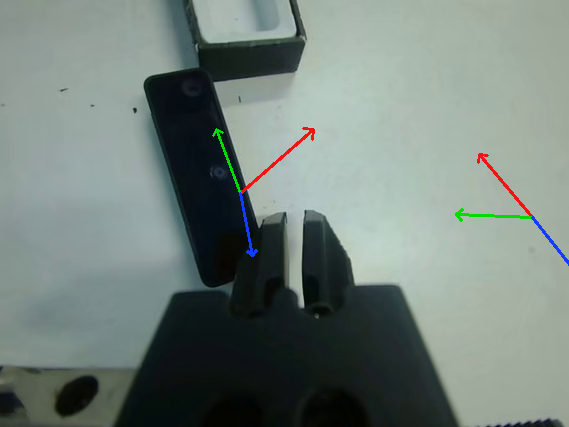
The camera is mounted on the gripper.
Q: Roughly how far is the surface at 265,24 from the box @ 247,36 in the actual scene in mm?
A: 24
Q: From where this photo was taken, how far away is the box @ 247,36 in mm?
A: 112
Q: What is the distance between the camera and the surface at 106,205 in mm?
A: 114
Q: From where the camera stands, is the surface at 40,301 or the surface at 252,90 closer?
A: surface at 40,301
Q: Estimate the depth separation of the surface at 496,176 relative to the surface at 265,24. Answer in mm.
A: 31
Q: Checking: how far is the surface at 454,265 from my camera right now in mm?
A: 147
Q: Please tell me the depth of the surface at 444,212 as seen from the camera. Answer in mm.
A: 149
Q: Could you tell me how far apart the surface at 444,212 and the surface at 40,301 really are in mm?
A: 198
